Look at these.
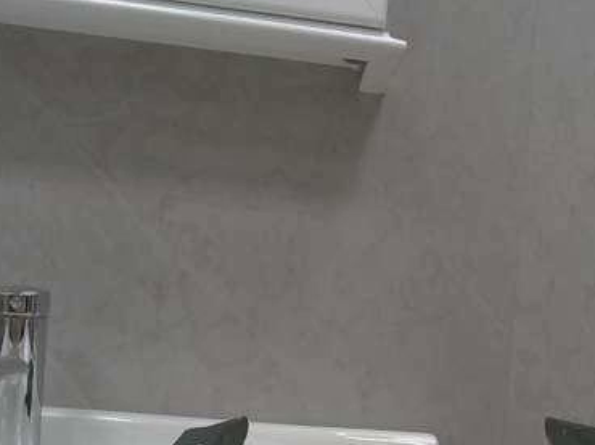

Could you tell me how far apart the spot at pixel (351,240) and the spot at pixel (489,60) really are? 25.5cm
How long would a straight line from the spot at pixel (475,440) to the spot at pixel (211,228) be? 36.5cm
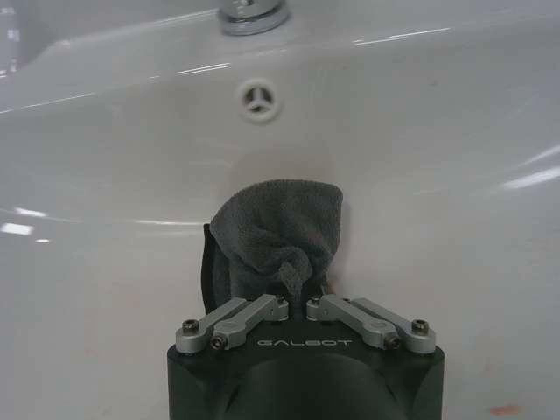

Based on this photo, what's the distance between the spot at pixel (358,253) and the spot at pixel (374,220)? 2.7cm
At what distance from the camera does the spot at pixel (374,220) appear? 24.4cm
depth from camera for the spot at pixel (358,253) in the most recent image 24.0cm
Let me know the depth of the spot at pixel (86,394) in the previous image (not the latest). 65.5cm
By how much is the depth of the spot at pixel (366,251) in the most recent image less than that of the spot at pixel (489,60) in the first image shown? 46.1cm
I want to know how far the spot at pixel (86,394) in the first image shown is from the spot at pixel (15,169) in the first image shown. 24.1cm
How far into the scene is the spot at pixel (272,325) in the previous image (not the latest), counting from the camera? 66.5cm
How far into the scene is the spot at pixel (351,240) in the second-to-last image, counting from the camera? 67.6cm
